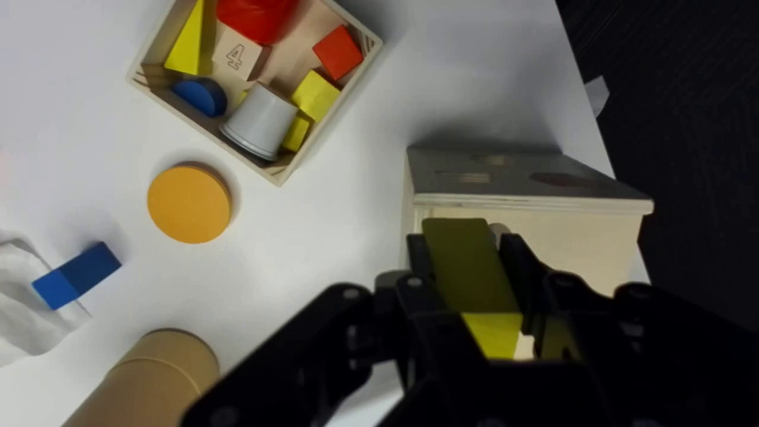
Input: If the blue block at pixel <69, 280> were exchanged with the plain yellow block at pixel <188, 60>, would the blue block at pixel <69, 280> have to travel rightward in the camera's view?
1: no 2: yes
Output: 2
Input: Would pushing the plain yellow block at pixel <188, 60> to the left, as seen from the camera, move it toward the blue block at pixel <69, 280>?
1: no 2: yes
Output: 2
Input: Which is safer from a crop that removes the top part of the photo, the blue block at pixel <69, 280> or the plain yellow block at pixel <188, 60>?
1: the blue block 2: the plain yellow block
Output: 1
